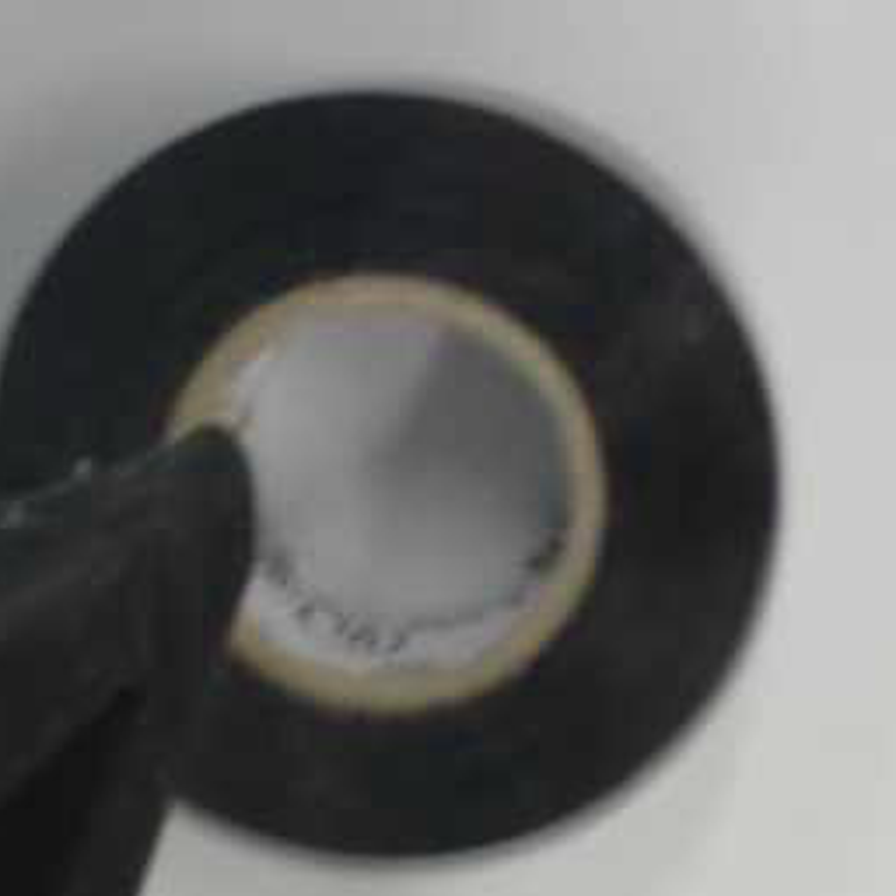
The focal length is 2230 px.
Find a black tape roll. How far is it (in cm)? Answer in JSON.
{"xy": [673, 498], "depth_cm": 18.8}
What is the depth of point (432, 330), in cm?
19.6
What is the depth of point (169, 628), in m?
0.15
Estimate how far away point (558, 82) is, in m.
0.20
